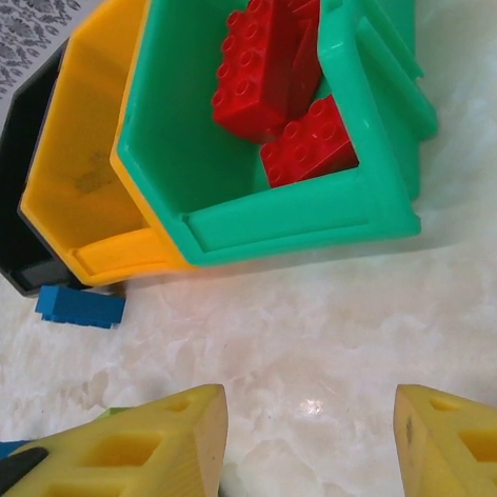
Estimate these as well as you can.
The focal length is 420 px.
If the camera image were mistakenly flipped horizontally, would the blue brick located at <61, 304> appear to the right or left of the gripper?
Right.
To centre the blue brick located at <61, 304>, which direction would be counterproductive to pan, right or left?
Right.
